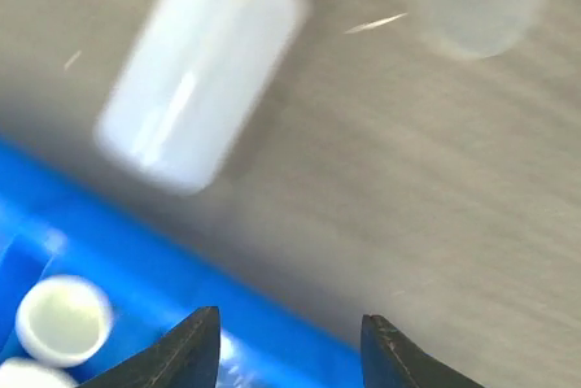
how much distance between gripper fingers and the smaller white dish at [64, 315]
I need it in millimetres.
Around 160 millimetres to the smaller white dish at [64, 315].
